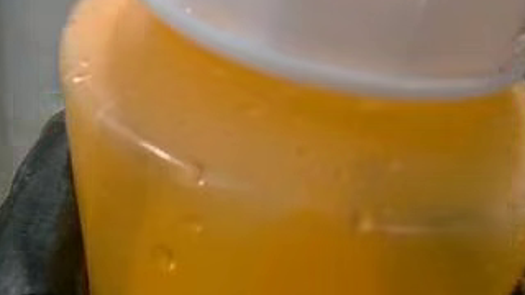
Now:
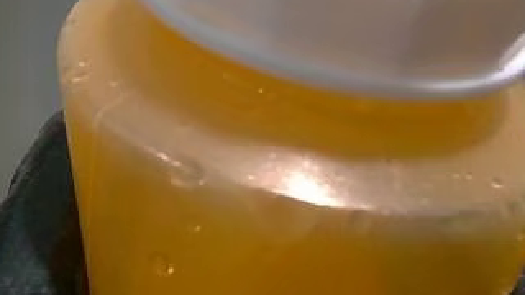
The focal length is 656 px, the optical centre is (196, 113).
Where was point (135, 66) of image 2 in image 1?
moved
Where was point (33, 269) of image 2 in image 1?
on the gripper
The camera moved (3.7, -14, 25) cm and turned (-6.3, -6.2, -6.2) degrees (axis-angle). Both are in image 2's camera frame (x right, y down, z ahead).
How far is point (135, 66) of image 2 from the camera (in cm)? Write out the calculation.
In image 1: it moved, so can't triangulate
Estimated depth ≈ 5.8 cm
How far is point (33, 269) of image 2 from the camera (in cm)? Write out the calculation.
In image 1: it moves with the camera, so can't triangulate
Estimated depth ≈ 6.0 cm
